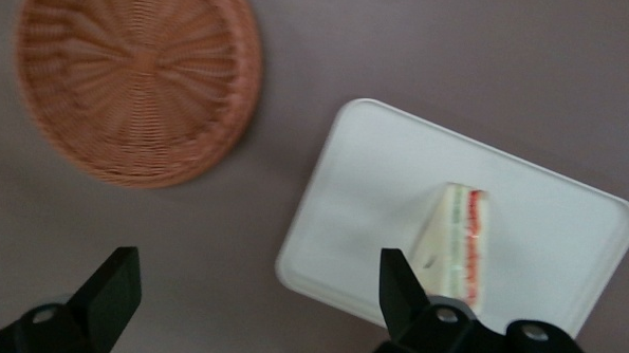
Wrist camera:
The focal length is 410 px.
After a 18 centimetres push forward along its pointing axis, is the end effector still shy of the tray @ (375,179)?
Yes.
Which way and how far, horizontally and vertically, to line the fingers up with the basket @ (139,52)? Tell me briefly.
Roughly 17.6 centimetres left and 8.0 centimetres up.
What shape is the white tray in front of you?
It is a rectangle with rounded corners.
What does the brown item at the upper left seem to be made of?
Woven wicker or similar
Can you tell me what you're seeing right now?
I see a round brown woven basket and a white tray holding a sandwich-like item on a greyish surface, with my black gripper fingers at the bottom of the view.
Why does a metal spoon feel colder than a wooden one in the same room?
Metal conducts heat away from your hand faster than wood does.
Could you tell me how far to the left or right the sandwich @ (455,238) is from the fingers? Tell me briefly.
My estimate is 20.3 centimetres right.
